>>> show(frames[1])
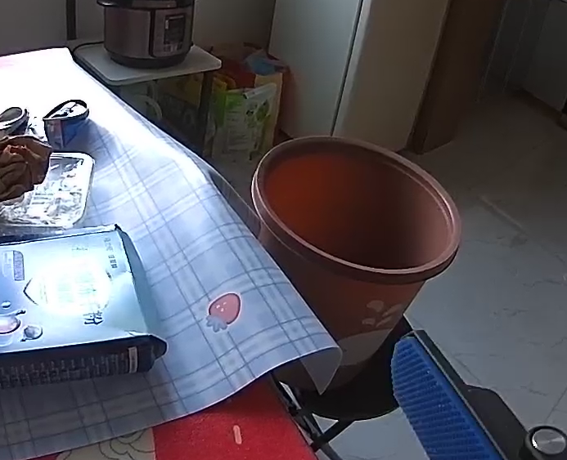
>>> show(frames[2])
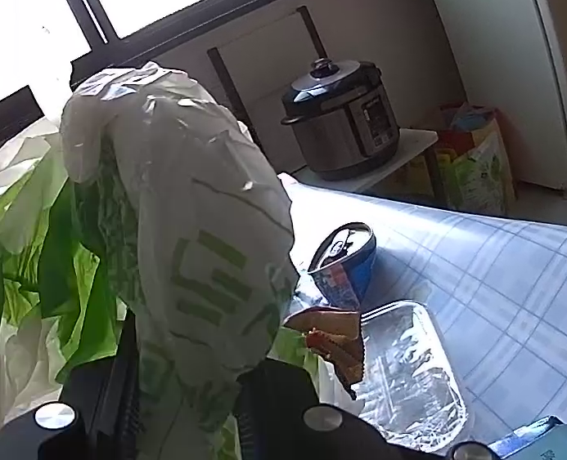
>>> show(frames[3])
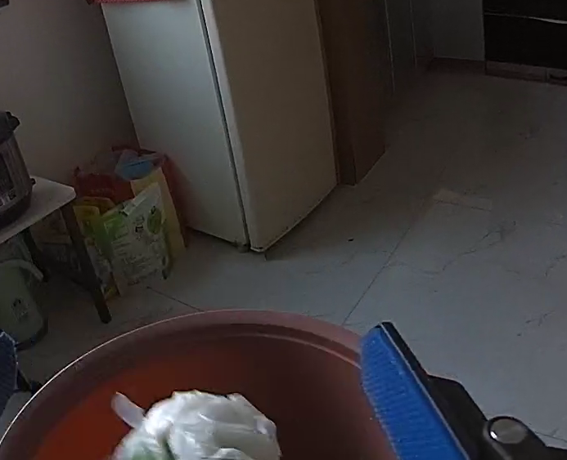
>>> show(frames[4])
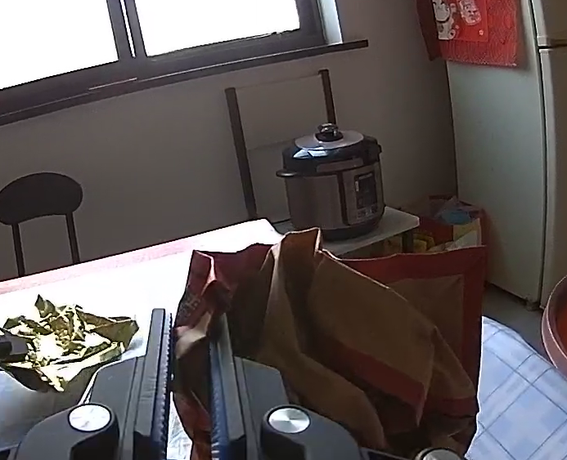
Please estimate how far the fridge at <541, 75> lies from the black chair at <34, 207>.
56.9 in.
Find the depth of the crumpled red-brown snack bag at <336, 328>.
5.0 in.
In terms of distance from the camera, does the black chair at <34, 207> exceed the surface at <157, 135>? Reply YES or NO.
NO.
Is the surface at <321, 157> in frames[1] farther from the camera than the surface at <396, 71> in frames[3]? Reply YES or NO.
NO.
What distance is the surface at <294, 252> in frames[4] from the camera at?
5.1 in.
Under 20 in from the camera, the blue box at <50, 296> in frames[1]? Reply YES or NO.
YES.
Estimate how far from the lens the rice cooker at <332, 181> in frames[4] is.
50.3 in.
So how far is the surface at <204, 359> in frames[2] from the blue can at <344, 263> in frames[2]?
9.3 in.
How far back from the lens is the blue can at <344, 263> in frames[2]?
12.8 in.
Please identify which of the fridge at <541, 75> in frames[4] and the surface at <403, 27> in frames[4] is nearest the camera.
The fridge at <541, 75> in frames[4].
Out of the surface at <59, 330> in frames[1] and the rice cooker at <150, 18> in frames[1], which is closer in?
The surface at <59, 330> in frames[1].
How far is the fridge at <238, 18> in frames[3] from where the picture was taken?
47.9 in.
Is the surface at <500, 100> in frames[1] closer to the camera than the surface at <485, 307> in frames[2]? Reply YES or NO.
NO.
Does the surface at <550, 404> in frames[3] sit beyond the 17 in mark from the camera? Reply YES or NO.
YES.
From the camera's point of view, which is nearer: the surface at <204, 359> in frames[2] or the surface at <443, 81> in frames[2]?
The surface at <204, 359> in frames[2].
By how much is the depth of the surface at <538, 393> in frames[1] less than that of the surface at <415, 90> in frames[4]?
19.0 in.
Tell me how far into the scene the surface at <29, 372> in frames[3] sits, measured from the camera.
47.8 in.
